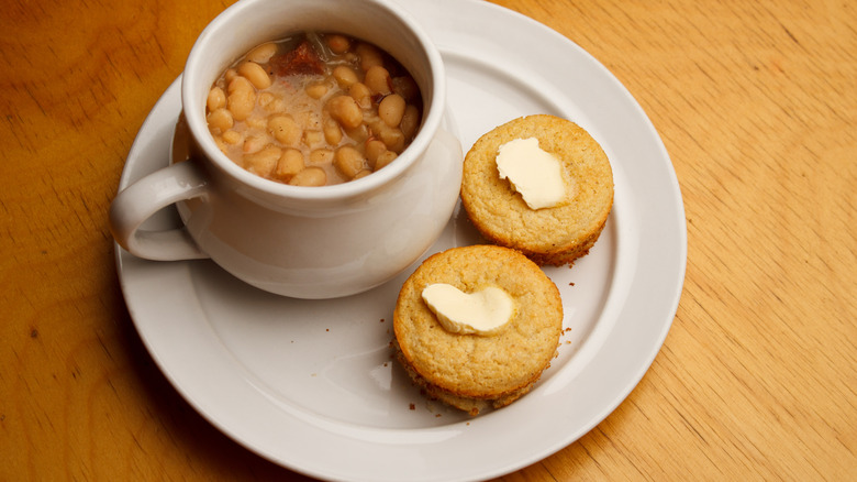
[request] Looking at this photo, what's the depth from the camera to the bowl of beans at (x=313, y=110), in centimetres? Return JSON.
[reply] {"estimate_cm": 44.7}
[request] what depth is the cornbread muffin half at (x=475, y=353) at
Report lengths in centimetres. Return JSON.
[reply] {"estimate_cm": 45.6}
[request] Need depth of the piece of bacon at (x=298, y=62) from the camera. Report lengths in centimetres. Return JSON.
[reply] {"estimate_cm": 45.5}
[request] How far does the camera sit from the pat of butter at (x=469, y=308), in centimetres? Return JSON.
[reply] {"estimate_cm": 46.1}
